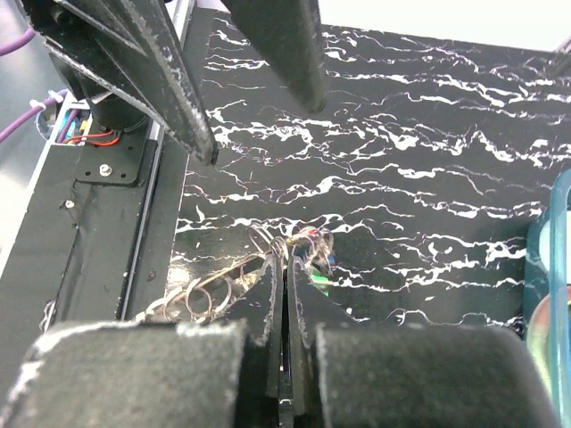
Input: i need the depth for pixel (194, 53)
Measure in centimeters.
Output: Approximately 52.5 cm
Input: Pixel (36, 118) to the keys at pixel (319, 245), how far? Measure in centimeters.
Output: Approximately 39.1 cm
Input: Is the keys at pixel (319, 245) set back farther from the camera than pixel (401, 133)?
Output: No
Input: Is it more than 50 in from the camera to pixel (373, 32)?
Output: No
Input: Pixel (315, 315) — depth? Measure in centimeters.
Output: Approximately 8.4 cm
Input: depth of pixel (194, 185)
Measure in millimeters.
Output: Approximately 422 mm
